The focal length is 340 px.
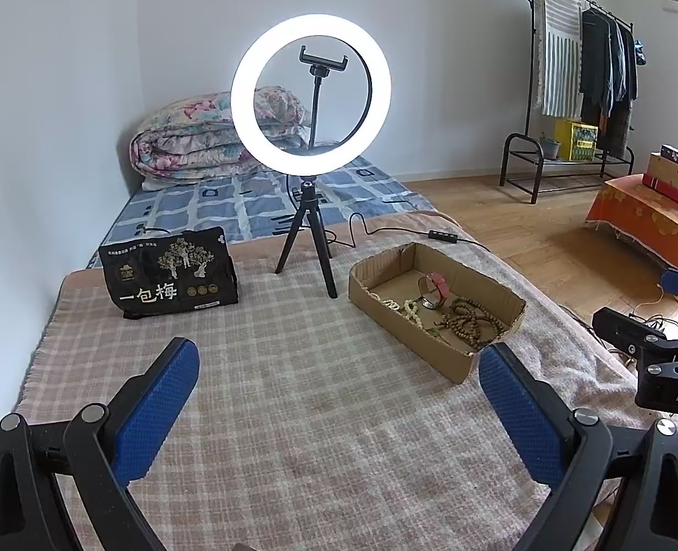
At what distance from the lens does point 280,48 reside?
0.374 metres

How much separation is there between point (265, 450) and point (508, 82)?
248.9 centimetres

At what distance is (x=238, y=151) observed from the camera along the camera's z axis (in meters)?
1.219

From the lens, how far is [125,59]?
1.020 meters

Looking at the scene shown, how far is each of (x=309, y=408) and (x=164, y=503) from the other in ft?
0.733

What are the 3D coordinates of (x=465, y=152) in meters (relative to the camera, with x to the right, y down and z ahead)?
(0.868, -0.819, 2.087)

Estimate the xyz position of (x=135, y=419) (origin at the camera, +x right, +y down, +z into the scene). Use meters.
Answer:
(-0.054, 0.040, 0.074)

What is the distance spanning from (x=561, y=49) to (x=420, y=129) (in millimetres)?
1143

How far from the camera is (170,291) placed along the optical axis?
0.538m

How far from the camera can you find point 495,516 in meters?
0.270

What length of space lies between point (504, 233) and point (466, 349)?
122.2 cm

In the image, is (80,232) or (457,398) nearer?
(457,398)

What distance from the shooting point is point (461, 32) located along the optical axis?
1596 millimetres

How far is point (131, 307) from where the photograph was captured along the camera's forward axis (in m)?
0.524

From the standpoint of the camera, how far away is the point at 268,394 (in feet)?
1.400

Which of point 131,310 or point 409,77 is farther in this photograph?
point 409,77

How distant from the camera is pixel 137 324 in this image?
1.725 ft

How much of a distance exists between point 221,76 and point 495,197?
1.692 m

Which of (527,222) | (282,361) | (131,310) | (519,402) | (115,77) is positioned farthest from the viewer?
(527,222)

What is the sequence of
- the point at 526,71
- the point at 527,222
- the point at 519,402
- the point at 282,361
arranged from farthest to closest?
the point at 526,71 > the point at 527,222 > the point at 282,361 > the point at 519,402

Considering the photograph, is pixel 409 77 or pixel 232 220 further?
pixel 409 77

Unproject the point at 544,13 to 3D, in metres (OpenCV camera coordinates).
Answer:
(1.233, -1.504, 1.262)

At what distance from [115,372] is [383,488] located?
0.416m
